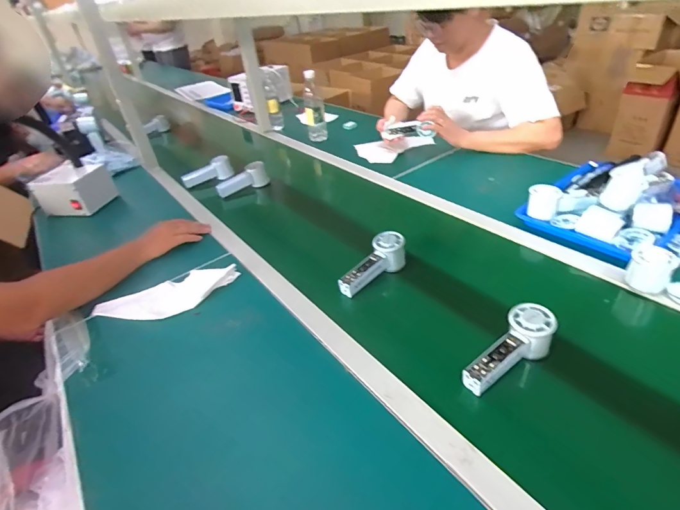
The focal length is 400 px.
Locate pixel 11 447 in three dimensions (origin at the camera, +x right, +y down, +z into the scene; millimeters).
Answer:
(-623, 366, 759)

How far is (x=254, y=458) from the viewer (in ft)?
2.099

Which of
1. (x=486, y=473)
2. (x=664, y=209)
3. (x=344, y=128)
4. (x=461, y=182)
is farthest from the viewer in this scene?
(x=344, y=128)

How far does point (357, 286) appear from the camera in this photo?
0.713 meters

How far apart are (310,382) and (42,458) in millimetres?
594

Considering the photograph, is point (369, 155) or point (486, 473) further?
point (369, 155)

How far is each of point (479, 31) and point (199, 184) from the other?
92.1cm

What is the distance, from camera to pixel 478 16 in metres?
1.109

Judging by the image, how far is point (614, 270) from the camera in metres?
0.660

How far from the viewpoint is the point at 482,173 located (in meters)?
1.062

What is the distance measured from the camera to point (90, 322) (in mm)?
706

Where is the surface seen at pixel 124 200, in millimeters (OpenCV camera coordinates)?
(-653, -166, 1211)

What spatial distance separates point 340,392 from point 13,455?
65.6 cm

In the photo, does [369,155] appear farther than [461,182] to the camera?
Yes

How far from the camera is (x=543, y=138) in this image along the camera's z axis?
3.602 ft

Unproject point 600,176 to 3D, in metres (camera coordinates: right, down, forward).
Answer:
(0.569, -0.172, 0.873)

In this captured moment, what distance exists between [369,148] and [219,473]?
0.984 m

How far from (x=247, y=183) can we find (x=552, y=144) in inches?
33.85

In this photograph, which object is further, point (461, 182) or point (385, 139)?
point (385, 139)

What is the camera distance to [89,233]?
40.53 inches

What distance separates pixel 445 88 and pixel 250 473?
1174 millimetres

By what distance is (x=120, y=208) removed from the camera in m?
1.154

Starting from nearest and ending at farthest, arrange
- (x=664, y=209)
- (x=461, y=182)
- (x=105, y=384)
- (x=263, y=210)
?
1. (x=105, y=384)
2. (x=664, y=209)
3. (x=461, y=182)
4. (x=263, y=210)
